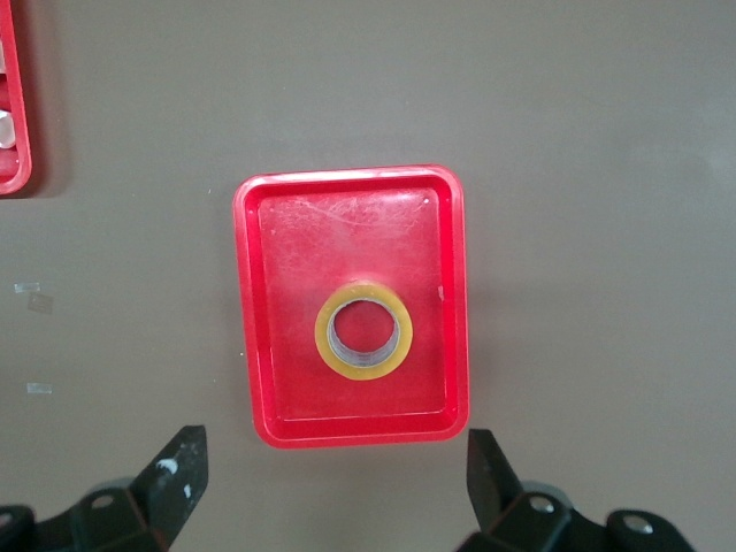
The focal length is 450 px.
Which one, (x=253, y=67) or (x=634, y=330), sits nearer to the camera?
(x=253, y=67)

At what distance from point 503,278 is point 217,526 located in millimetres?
499

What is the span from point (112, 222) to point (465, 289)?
1.437ft

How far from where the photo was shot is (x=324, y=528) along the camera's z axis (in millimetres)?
594

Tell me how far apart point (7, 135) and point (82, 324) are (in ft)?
0.770

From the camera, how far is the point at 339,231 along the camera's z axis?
544mm

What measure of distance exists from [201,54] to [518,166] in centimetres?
39.6

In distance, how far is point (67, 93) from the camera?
0.523m

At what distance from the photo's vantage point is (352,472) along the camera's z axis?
1.915 feet

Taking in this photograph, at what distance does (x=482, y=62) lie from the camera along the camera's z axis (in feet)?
1.696

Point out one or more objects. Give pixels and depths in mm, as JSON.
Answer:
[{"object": "tape", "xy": [365, 331], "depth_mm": 560}, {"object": "tray", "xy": [252, 344], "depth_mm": 532}]

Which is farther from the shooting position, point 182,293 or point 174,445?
point 182,293

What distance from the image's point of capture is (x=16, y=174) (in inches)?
20.14

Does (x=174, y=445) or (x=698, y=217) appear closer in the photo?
(x=174, y=445)

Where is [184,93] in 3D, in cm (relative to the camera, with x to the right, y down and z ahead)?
(-22.1, -21.8, 52.3)

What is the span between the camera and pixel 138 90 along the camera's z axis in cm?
52.3

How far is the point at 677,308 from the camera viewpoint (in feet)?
1.816

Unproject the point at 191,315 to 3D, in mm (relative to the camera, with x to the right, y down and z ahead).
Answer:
(-226, 48, 558)
